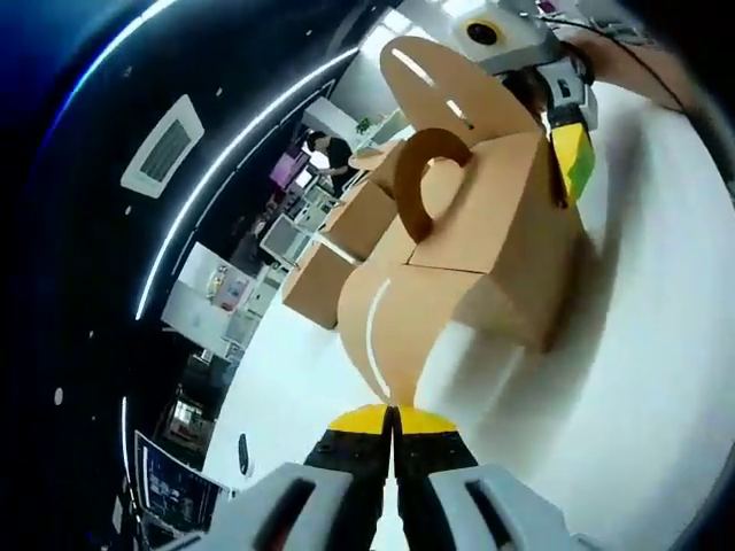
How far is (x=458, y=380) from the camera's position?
0.153 meters

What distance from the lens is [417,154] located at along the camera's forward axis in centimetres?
10.3

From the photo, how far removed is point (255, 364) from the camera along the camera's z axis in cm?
68.0

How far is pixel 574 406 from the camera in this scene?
86mm

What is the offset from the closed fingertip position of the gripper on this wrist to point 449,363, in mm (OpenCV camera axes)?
(49, -2, 43)

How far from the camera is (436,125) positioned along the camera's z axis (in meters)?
0.137

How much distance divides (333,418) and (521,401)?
194 millimetres

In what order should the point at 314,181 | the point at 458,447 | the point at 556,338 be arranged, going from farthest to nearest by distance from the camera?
the point at 314,181, the point at 556,338, the point at 458,447

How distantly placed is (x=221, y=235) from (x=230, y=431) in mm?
4844

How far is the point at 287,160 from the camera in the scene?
259.9 centimetres

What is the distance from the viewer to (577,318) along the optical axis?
0.109 metres

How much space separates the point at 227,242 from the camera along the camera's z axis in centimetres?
414.4

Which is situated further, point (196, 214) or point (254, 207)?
point (254, 207)

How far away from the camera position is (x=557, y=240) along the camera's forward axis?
101 millimetres

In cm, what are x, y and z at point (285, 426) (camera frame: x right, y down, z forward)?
(-15.1, 19.7, 30.5)

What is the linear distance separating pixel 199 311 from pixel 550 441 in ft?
18.026

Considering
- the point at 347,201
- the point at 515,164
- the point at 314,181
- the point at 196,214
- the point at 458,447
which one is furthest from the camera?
the point at 196,214

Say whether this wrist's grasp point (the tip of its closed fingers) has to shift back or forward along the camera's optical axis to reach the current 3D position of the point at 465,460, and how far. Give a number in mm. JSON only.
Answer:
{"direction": "back", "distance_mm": 64}

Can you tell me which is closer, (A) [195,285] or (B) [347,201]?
(B) [347,201]

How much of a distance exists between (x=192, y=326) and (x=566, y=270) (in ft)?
18.539

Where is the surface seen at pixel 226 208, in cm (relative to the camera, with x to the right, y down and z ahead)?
(-336.1, -185.3, 407.8)

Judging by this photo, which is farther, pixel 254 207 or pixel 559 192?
pixel 254 207

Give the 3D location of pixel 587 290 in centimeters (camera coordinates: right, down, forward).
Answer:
(12.2, -0.3, 10.9)

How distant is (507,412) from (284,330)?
56.4cm

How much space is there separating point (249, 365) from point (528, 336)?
2.938ft

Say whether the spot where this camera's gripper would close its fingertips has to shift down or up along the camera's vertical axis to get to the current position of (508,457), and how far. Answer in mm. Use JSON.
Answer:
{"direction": "down", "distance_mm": 38}

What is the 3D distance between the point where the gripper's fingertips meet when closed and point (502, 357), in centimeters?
7.8
